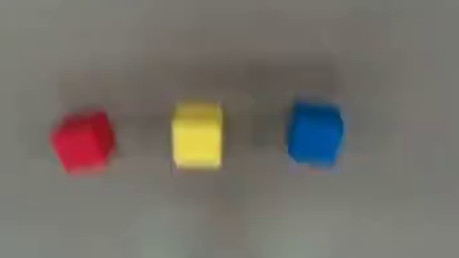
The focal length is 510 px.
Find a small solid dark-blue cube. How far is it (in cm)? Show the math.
Location: (317, 125)
Edges: (310, 163), (320, 104)
Span in pixels = √((320 - 310)² + (163 - 104)²) = 60 px
Real span ≈ 6.7 cm
Distance from the camera = focal length · real span / span in pixels = 510 · 6.7 / 60 = 57.0 cm
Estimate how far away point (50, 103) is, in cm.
57.1
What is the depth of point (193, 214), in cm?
63.7
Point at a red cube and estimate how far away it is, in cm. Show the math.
Location: (85, 137)
Edges: (55, 148), (114, 137)
Span in pixels = √((114 - 55)² + (148 - 137)²) = 60 px
Real span ≈ 6.5 cm
Distance from the camera = focal length · real span / span in pixels = 510 · 6.5 / 60 = 55.2 cm
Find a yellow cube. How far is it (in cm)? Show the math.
Location: (197, 121)
Edges: (172, 135), (222, 135)
Span in pixels = 222 - 172 = 50 px
Real span ≈ 5.2 cm
Distance from the camera = focal length · real span / span in pixels = 510 · 5.2 / 50 = 53.0 cm
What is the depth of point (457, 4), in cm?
50.3
